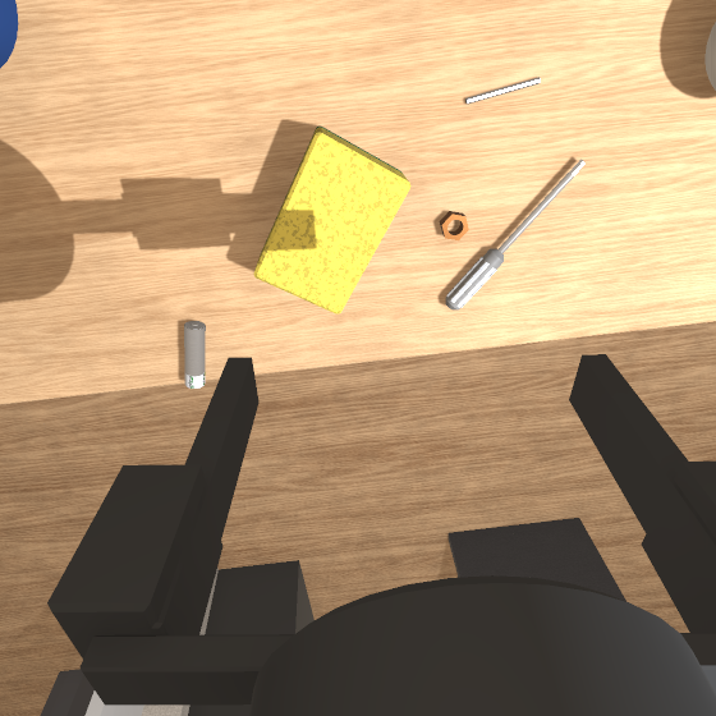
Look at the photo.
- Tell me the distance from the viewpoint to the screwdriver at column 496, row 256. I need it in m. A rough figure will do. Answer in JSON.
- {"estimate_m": 0.32}
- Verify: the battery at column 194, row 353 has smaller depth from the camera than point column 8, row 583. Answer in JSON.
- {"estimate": true}
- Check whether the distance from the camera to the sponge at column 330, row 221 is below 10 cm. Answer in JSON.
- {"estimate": false}
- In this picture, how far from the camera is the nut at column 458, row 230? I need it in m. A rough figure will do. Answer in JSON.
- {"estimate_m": 0.32}
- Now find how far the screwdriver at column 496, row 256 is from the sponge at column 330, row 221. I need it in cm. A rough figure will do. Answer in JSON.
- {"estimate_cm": 12}
